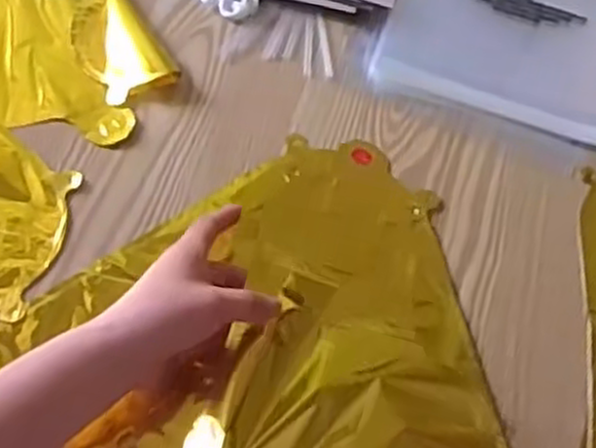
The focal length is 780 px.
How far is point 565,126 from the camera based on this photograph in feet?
2.15

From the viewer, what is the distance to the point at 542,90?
26.37 inches

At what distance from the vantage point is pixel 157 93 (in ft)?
2.01

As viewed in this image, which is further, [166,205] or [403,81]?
[403,81]

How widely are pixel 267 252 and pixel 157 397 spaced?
0.406 feet

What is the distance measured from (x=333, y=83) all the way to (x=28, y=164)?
254 millimetres

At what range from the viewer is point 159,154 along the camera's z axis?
1.926 feet

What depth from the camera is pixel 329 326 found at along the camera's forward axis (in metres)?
0.52

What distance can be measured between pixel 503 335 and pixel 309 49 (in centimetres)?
27.8

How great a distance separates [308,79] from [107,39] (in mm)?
166

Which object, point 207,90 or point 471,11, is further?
point 471,11

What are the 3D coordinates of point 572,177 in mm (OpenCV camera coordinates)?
(209, -36, 629)

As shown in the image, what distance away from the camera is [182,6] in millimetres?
661

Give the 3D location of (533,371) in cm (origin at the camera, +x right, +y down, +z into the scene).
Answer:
(15.5, 9.8, 54.5)

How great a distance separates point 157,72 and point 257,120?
8.8 cm

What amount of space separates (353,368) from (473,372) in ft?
0.28

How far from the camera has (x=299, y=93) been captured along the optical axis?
2.090ft

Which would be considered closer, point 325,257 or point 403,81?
point 325,257

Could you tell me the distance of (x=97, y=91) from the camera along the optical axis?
0.60 m

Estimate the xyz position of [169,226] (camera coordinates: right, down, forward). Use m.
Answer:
(-0.092, 0.002, 0.554)

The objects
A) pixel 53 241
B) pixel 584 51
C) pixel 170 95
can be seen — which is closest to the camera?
pixel 53 241

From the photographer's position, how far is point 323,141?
61.5 cm

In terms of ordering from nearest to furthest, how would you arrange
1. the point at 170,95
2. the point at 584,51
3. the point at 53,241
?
the point at 53,241 → the point at 170,95 → the point at 584,51
